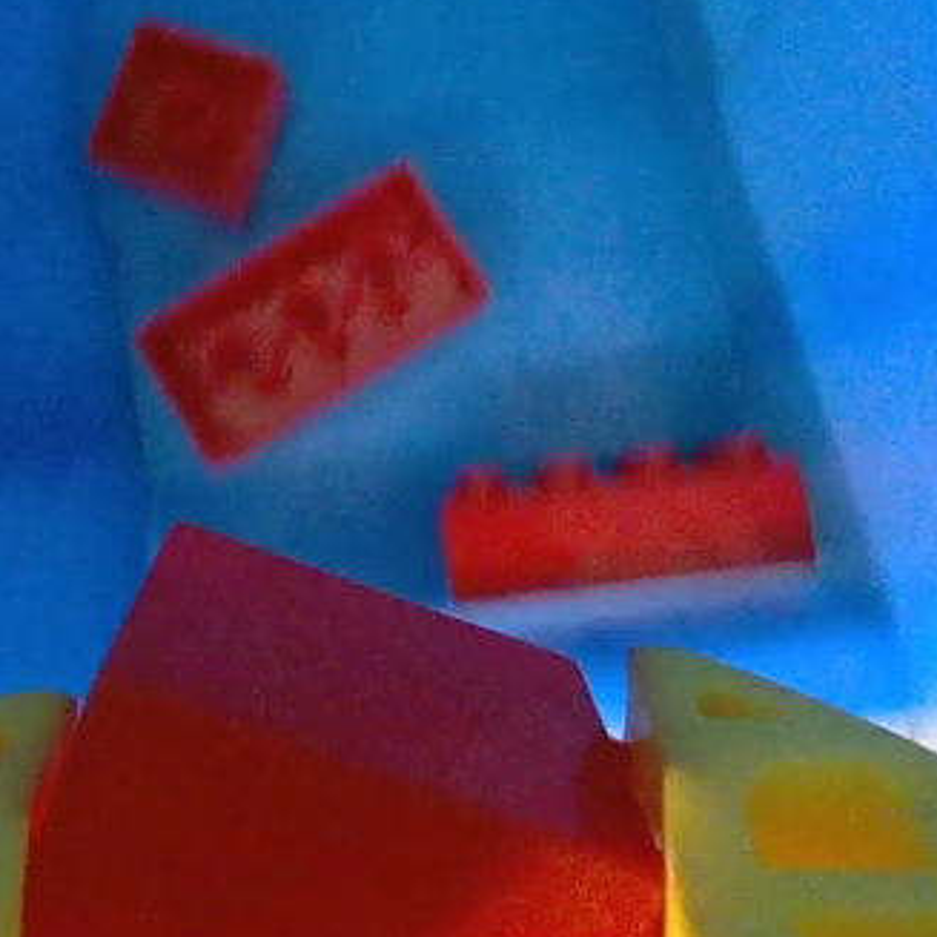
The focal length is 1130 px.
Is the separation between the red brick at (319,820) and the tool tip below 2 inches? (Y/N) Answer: Y
